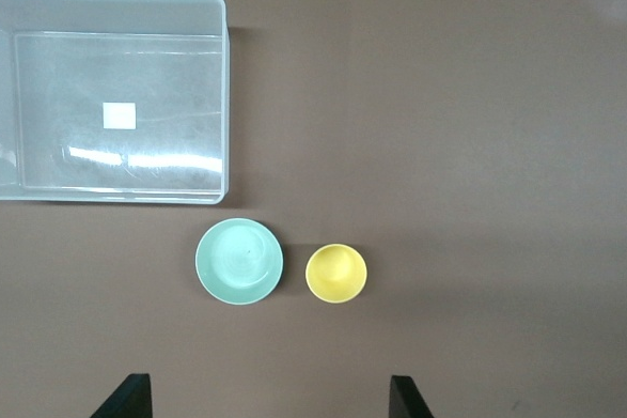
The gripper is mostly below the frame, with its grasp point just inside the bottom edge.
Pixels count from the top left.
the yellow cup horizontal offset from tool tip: right: 7 cm
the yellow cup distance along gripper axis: 44 cm
